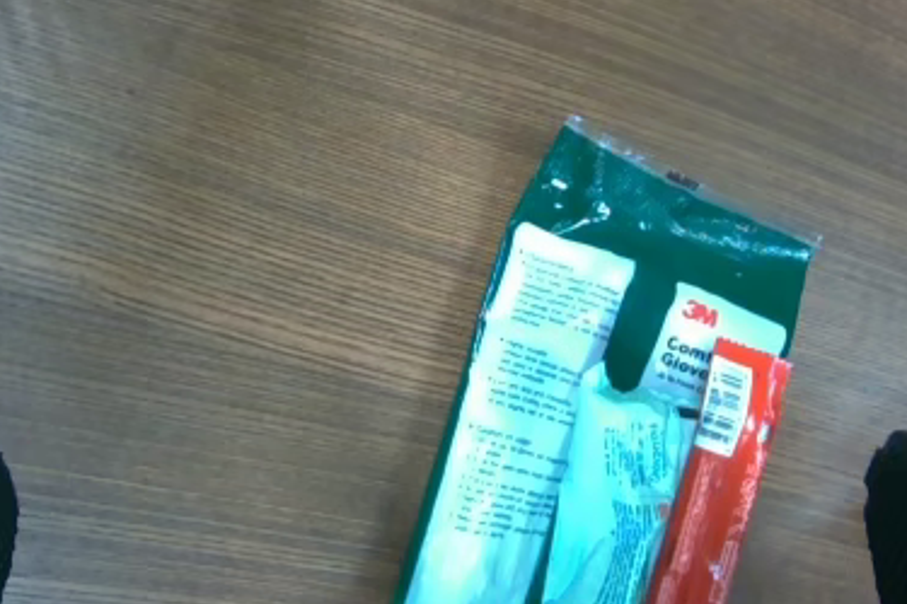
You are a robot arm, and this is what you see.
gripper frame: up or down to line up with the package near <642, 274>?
down

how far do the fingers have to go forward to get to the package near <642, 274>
20.0 cm

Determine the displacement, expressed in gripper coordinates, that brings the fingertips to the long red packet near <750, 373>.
12.0 cm to the right, 13.2 cm down, 18.9 cm forward

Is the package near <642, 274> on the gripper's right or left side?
right

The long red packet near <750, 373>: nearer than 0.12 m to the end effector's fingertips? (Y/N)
N

